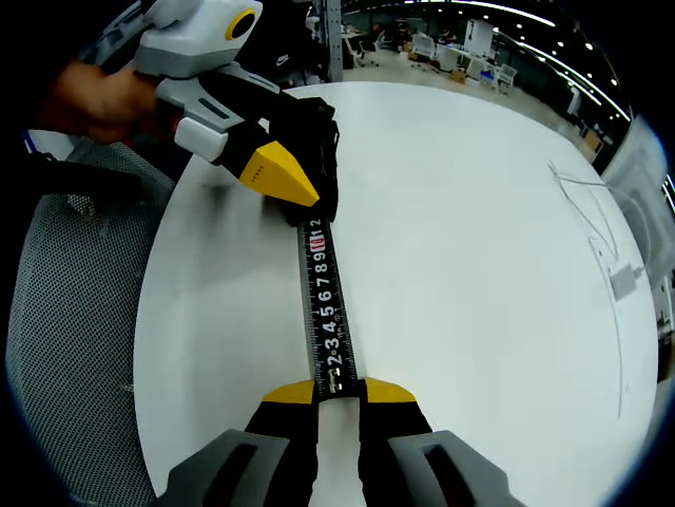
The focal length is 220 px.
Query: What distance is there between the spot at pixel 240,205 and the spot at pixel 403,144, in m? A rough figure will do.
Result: They're about 0.18 metres apart.
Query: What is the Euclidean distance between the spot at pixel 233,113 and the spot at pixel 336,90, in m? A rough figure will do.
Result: 0.33 metres or so.
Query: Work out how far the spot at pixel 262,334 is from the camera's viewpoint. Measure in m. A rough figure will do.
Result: Roughly 0.13 metres.
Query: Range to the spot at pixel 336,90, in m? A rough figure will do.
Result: About 0.33 metres.
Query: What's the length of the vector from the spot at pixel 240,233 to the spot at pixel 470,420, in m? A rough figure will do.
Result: Straight line: 0.22 metres.
